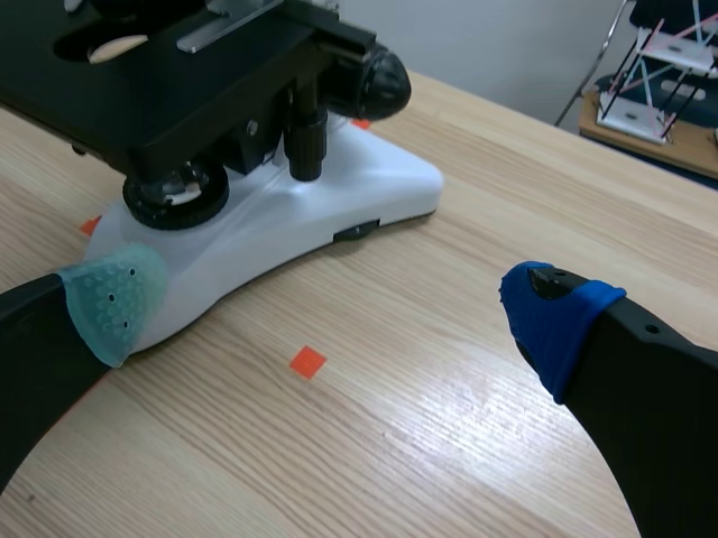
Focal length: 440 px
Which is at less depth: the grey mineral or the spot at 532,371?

not in this picture

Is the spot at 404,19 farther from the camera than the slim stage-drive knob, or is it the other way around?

the spot at 404,19

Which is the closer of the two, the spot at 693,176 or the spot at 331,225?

the spot at 331,225

